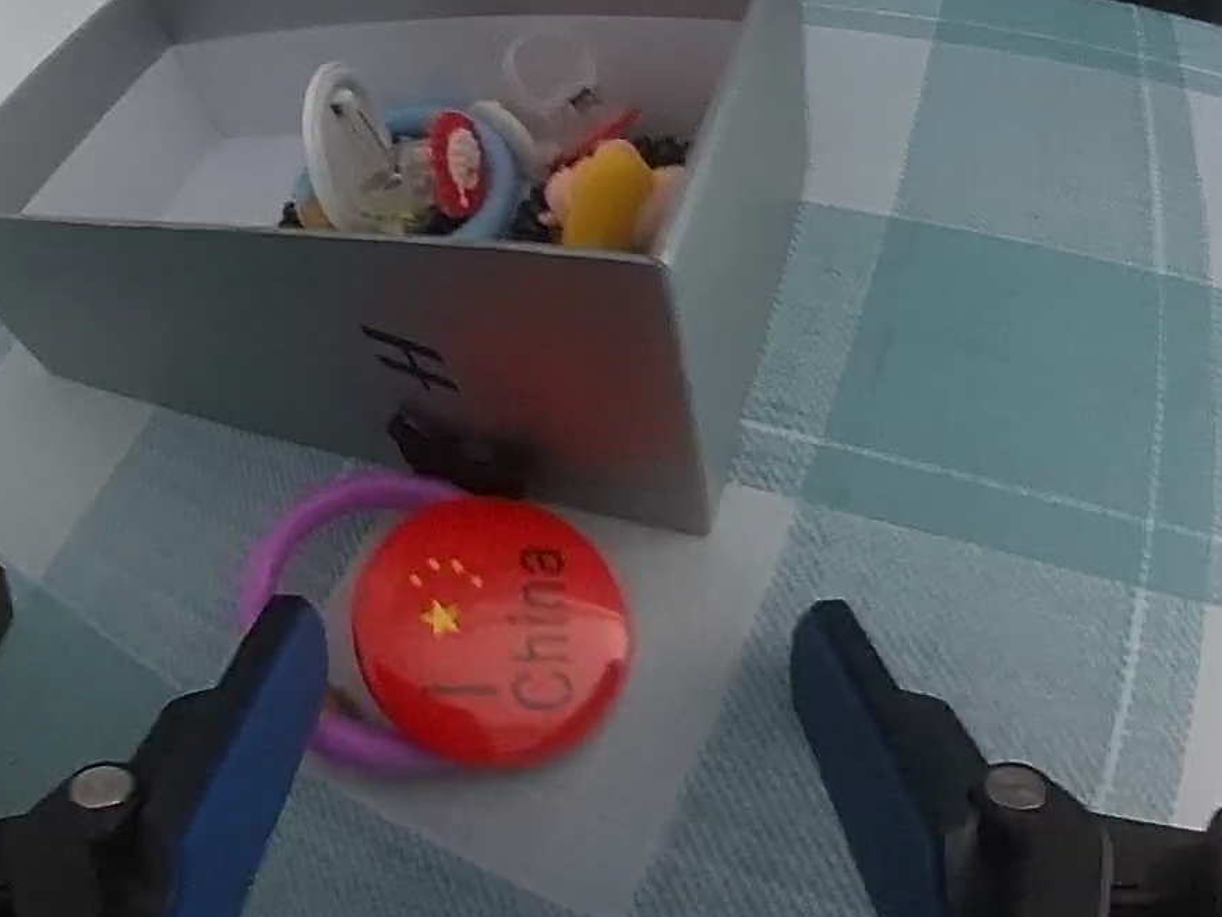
In reality, the red badge at [490, 616] is 0.041 metres wide.
The distance from the teal plaid cloth at [1102, 402] to the red badge at [490, 616] is 0.113 metres.
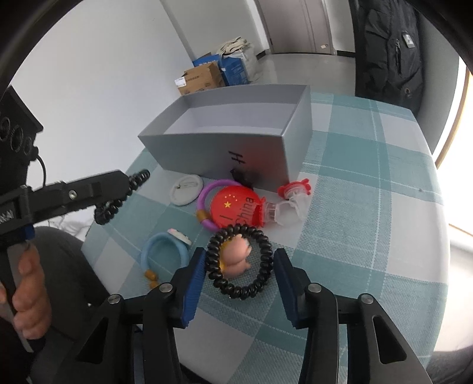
In reality, the pink toy is 0.018 metres wide.
The distance from the red badge at [233, 204] to the grey box at [242, 136] is 0.054 metres.
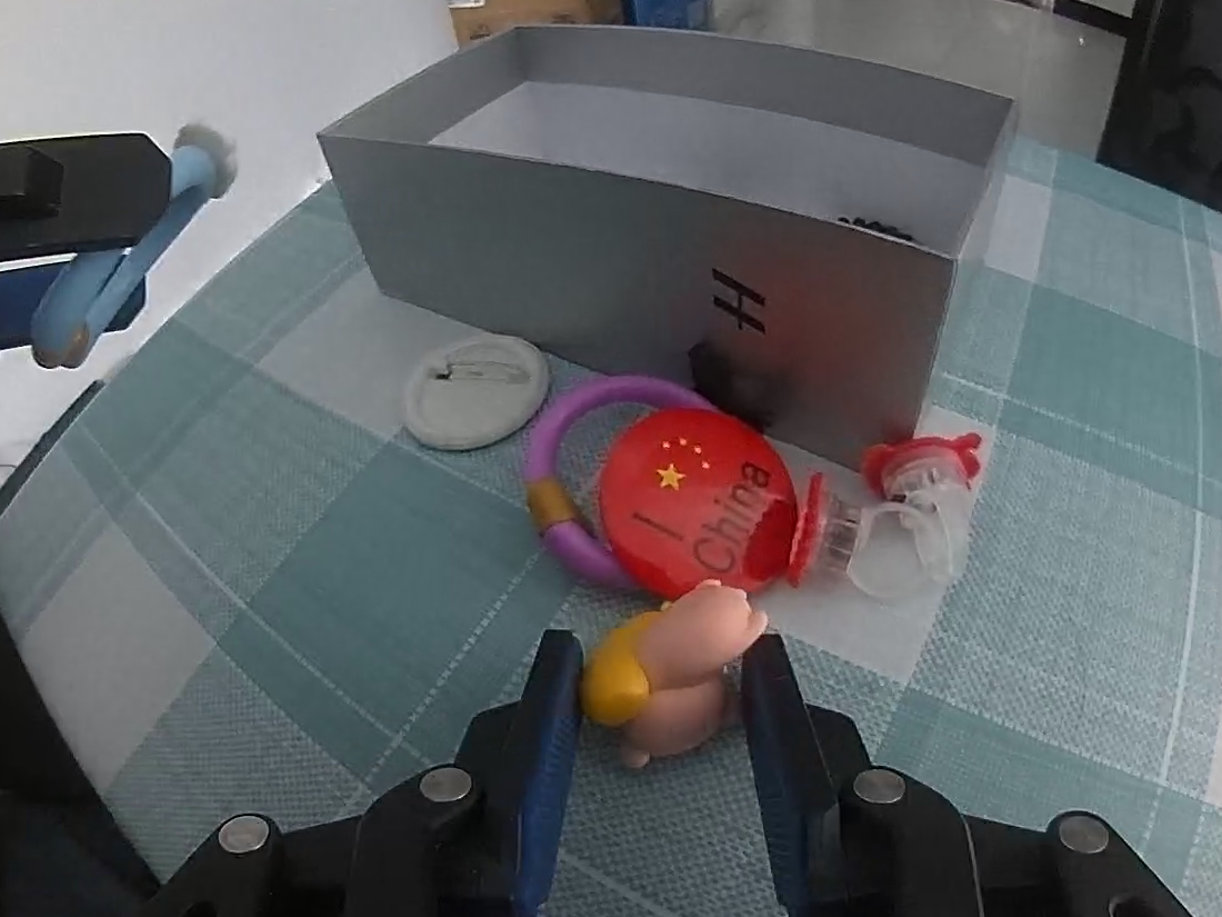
The distance from the pink toy at [657, 684] to the red badge at [693, 492] is 0.042 metres.
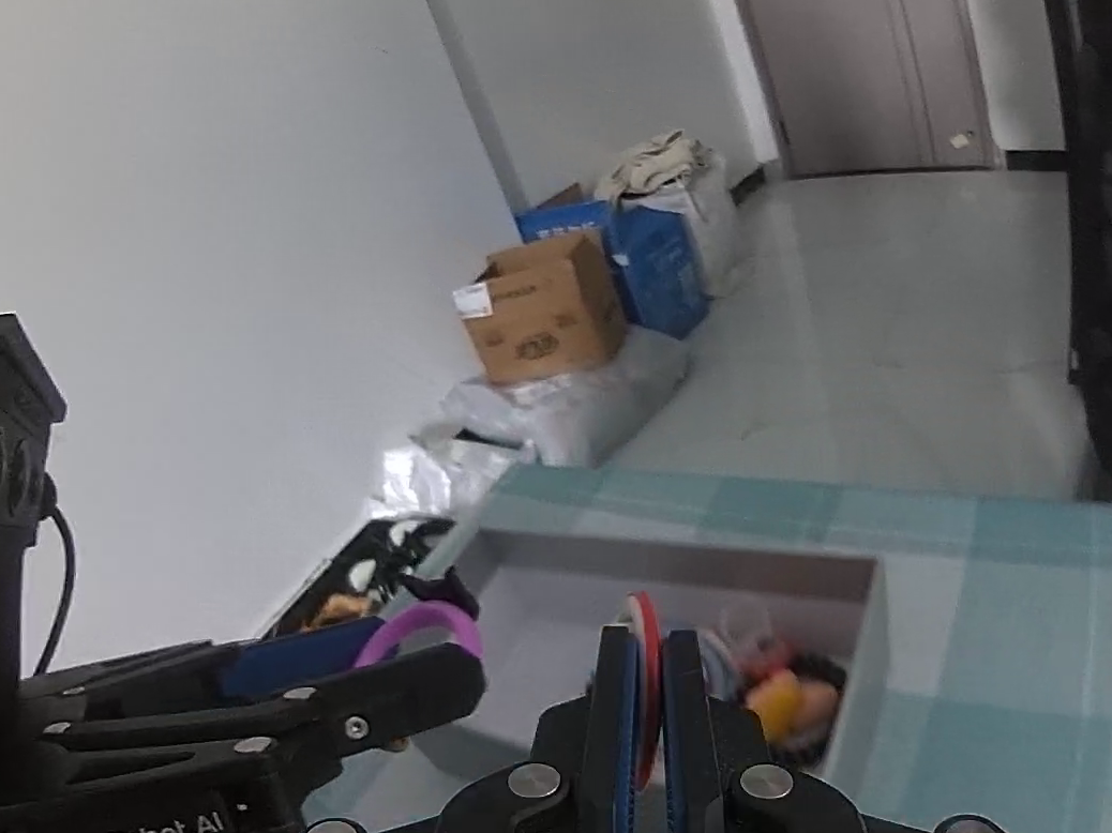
The distance from the teal plaid cloth at [1076, 693] to the box at [540, 311] is 1.100 metres.
